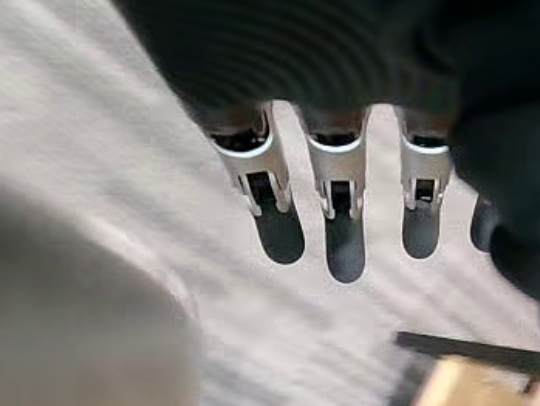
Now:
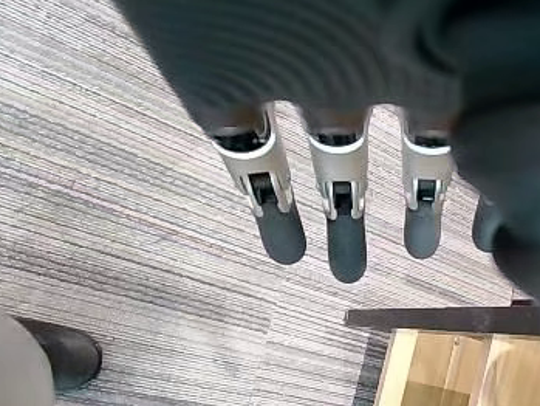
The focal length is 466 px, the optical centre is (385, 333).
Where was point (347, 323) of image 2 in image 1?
[395, 341]
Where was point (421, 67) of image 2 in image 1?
on the gripper
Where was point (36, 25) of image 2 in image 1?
hidden
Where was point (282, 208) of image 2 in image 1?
on the gripper
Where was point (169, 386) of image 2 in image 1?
[231, 357]
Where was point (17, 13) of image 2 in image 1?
hidden
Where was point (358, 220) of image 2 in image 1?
on the gripper
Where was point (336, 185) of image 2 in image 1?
on the gripper
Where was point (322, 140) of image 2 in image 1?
on the gripper
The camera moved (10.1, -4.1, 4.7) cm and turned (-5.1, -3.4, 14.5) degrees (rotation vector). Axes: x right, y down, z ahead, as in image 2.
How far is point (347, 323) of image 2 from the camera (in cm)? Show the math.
In image 1: (395, 341)
Lens distortion: small
Without the rotation = (395, 341) rotated by (5.1, 3.4, -14.5) degrees = (419, 294)
Parallax in x = 419 - 347 = 72 px
Pixels from centre = 419 - 385 = 34 px
Depth = (focal length * move right - pixels from centre * move ahead) / parallax = (466 * 10.1 - 34 * 4.7) / 72 = (4706.6 - 159.8) / 72 = 4546.8 / 72 = 63.2 cm
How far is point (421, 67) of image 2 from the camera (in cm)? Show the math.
In image 1: it moves with the camera, so can't triangulate
Estimated depth ≈ 6.8 cm
